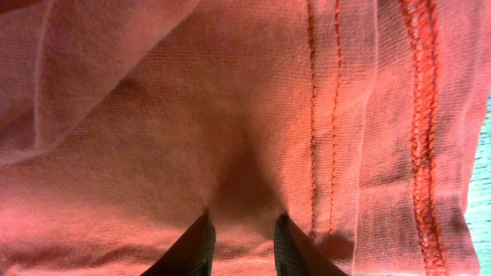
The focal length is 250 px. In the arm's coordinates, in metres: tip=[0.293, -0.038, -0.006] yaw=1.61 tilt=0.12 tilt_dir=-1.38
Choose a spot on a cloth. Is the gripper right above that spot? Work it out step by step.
Cloth: pixel (251, 110)
Where the gripper would land: (242, 228)
Offset right in the picture ≈ 0.002 m
Offset up in the picture ≈ 0.046 m
Picture right, in the arm's axes = (cos(yaw), sin(yaw)) = (cos(1.61), sin(1.61)) = (-0.039, 0.999)
Picture up, in the arm's axes = (-sin(yaw), cos(yaw)) = (-0.999, -0.039)
Move = offset right · picture right + offset up · picture up = 0.002 · (-0.039, 0.999) + 0.046 · (-0.999, -0.039) = (-0.046, 0.000) m
New position = tip + move = (0.293, -0.038) + (-0.046, 0.000) = (0.247, -0.038) m
Length of the move = √((-0.046)² + 0.000²) = 0.046 m
Lined up (within 0.02 m)? 0.046 ≥ 0.02, so no
